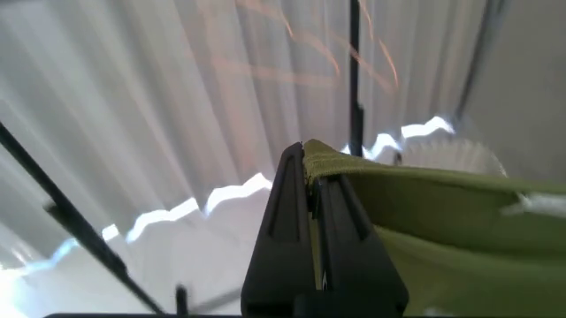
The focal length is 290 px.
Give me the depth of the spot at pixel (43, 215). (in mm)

The depth is 1305 mm.

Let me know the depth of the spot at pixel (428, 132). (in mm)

About 1792 mm from the camera.

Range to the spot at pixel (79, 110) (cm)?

About 110.7 cm from the camera.

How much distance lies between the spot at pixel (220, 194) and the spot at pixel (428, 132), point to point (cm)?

That's roughly 132.5 cm.

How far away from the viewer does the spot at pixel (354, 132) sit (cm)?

Somewhere near 73.6 cm.

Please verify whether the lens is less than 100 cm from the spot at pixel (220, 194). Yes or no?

No.

